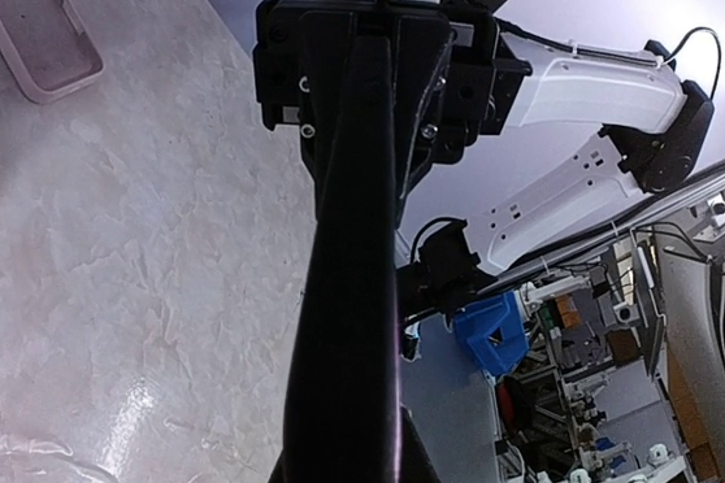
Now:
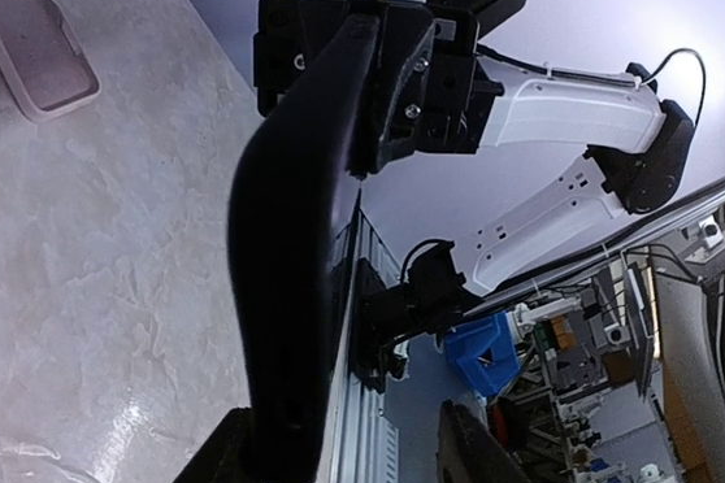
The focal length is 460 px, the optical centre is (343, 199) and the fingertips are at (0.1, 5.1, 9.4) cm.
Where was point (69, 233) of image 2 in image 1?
[75, 217]
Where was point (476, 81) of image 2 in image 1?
[501, 62]
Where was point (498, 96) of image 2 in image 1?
[526, 76]
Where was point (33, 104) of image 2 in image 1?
[34, 85]
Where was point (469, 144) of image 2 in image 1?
[495, 125]
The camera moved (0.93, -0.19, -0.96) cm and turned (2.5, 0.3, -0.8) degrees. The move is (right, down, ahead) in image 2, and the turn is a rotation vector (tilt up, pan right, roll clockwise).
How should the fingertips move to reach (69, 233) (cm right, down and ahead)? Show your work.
Same point in image 1: (75, 217)
Lens distortion: too large to triangulate
Depth ≈ 24.4 cm
Right of the camera ≈ -16.5 cm
Down from the camera ≈ 2.0 cm
Offset = (right, down, depth) - fingertips = (-16.5, 2.0, 24.4) - (0.1, 5.1, 9.4) = (-16.6, -3.1, 15.0) cm
Would the fingertips close on that exact spot? no
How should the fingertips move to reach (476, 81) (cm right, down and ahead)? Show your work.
Same point in image 1: (501, 62)
Lens distortion: too large to triangulate
Depth ≈ 29.6 cm
Right of the camera ≈ 9.0 cm
Down from the camera ≈ -8.0 cm
Offset = (right, down, depth) - fingertips = (9.0, -8.0, 29.6) - (0.1, 5.1, 9.4) = (8.9, -13.1, 20.2) cm
Would the fingertips close on that exact spot? no
